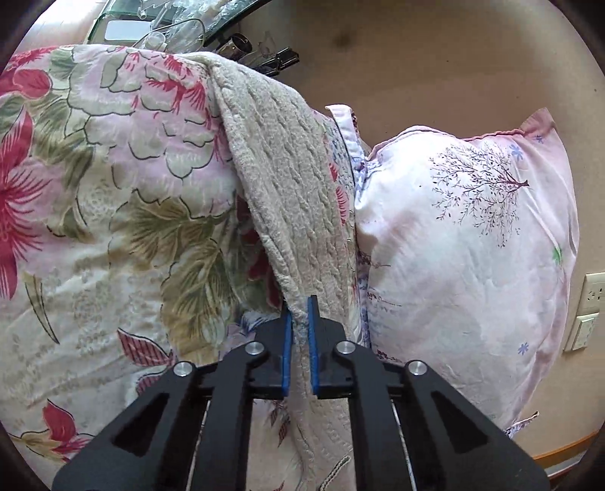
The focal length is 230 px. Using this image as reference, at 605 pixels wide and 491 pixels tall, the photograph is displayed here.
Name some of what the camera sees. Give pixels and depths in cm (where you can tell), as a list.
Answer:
- big floral quilt (94, 189)
- pink tree-print pillow (472, 234): 14.7 cm
- cream cable-knit sweater (287, 212)

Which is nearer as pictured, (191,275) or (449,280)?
(191,275)

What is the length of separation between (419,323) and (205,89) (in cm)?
22.0

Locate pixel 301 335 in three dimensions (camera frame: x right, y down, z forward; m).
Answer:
(0.000, 0.044, 0.109)

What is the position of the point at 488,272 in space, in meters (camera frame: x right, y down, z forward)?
(0.151, 0.021, 0.143)

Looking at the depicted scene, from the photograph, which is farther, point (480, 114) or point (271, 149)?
point (480, 114)

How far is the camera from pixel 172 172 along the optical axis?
7.4 cm

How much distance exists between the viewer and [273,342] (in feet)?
0.276

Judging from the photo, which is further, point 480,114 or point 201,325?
point 480,114

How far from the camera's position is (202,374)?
2.61 inches

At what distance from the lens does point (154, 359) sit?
64 mm

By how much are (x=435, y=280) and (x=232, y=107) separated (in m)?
0.179

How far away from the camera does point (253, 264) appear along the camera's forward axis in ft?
0.355

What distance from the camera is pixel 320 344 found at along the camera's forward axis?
0.083 metres

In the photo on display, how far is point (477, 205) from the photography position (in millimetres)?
149

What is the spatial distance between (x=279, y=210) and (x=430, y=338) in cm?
16.8

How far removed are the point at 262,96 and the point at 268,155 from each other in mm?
38

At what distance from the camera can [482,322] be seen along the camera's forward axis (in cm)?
14.7
